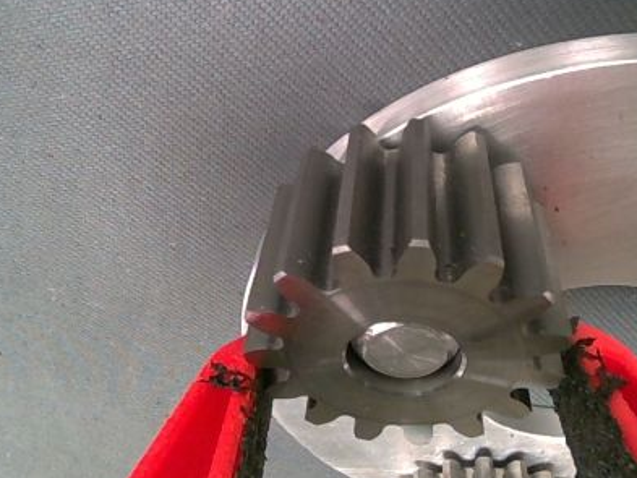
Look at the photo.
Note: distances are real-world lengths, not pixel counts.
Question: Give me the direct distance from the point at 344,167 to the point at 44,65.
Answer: 5.3 centimeters

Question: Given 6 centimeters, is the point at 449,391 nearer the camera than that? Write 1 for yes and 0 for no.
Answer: 0

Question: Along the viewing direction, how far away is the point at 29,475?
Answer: 19.9 centimeters

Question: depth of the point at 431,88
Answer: 9.3 centimeters

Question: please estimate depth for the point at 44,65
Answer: 10.0 centimeters

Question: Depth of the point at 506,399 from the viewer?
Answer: 9.3 centimeters

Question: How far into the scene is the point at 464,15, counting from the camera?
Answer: 8.6 centimeters

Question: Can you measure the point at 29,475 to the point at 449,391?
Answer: 15.8 centimeters

